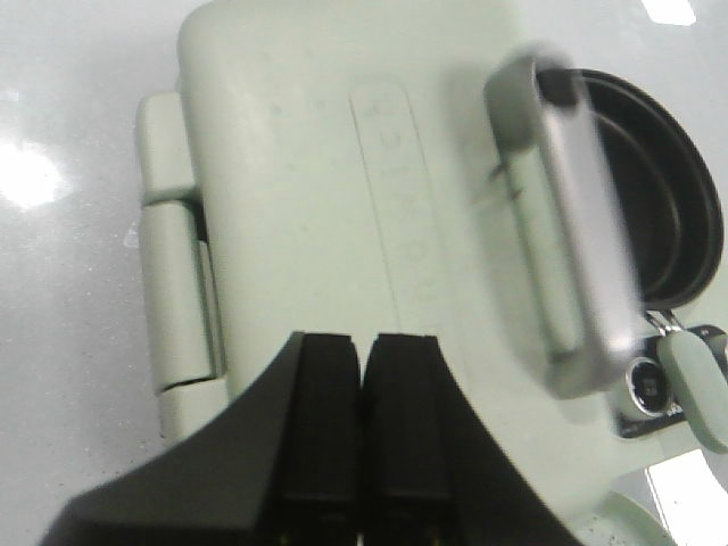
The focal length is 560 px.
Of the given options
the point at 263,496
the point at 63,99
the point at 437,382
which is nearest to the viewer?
the point at 263,496

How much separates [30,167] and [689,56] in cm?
60.5

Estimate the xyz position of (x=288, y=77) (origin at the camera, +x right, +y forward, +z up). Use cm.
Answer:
(-3.3, 24.4, 7.5)

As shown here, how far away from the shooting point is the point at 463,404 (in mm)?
93

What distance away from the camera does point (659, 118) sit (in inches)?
15.68

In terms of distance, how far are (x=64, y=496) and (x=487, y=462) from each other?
0.815ft

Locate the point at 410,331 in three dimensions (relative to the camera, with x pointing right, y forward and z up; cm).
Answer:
(1.8, 22.9, -3.3)

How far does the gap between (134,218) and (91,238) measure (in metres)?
0.02

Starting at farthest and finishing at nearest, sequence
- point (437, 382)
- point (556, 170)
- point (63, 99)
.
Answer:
point (63, 99) > point (556, 170) > point (437, 382)

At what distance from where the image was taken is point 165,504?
0.212 feet

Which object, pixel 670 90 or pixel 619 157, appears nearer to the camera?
pixel 619 157

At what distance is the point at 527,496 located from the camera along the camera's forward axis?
0.07m

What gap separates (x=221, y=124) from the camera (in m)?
0.23

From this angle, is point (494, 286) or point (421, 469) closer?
point (421, 469)

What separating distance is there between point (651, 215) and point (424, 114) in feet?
0.71

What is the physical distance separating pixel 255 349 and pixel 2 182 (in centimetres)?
18.0

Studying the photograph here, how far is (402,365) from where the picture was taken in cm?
10.2

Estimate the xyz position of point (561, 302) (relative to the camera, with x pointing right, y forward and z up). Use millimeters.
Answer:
(87, 249, -23)

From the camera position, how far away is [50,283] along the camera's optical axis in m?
0.28

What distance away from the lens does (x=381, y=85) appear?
0.26 metres

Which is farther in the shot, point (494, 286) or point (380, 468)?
point (494, 286)

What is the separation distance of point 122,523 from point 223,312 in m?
0.17

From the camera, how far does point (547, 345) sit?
24.5cm
